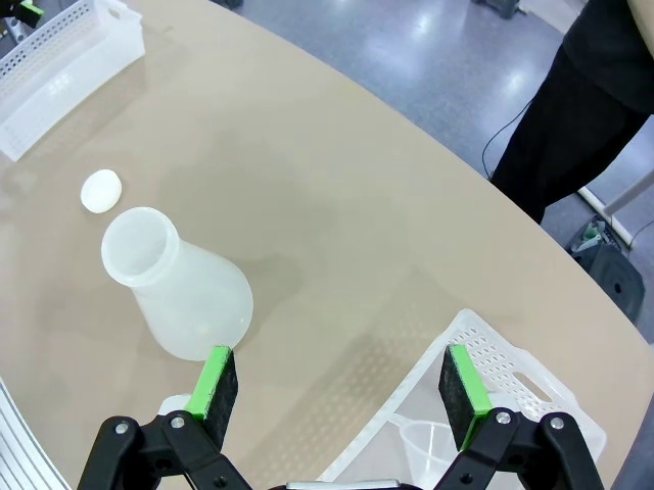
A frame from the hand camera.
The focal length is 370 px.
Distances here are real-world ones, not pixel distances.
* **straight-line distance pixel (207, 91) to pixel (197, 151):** 10.5 cm
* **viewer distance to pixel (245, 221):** 38.5 cm
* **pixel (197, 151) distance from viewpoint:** 41.3 cm
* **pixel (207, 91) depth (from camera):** 45.0 cm
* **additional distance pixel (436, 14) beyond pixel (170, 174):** 157.2 cm
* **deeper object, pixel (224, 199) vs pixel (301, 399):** Pixel (224, 199)
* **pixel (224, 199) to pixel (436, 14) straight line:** 231.9 cm
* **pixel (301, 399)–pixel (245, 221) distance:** 19.2 cm
